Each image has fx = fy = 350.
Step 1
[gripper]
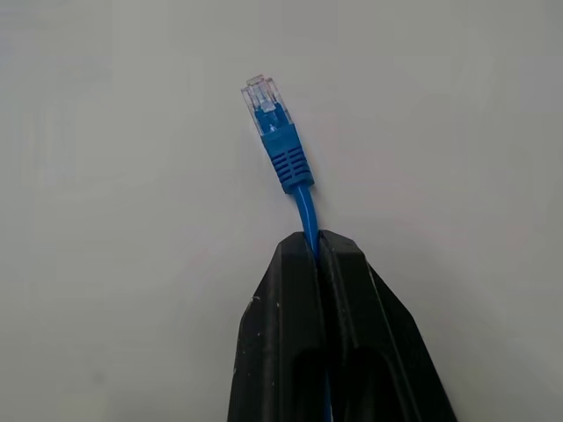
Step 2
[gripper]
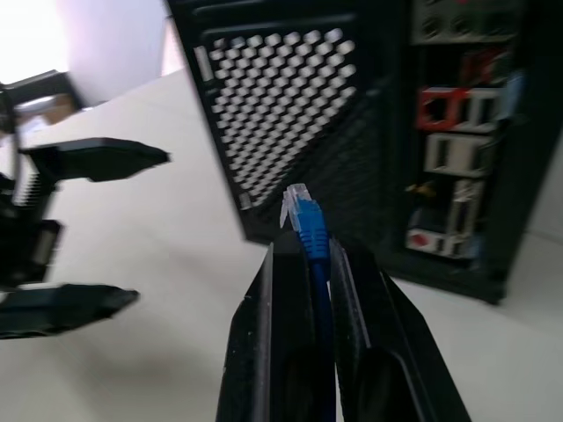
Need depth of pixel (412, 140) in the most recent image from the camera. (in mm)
170 mm
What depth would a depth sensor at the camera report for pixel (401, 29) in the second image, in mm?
141 mm
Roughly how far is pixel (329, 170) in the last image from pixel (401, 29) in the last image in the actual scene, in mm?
84 mm
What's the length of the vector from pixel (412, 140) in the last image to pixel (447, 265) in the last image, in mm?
89 mm
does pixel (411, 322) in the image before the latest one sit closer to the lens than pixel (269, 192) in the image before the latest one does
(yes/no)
Yes
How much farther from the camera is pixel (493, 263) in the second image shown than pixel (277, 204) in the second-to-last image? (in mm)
82 mm
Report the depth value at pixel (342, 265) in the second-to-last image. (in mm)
73 mm
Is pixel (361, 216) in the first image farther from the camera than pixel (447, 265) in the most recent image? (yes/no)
No
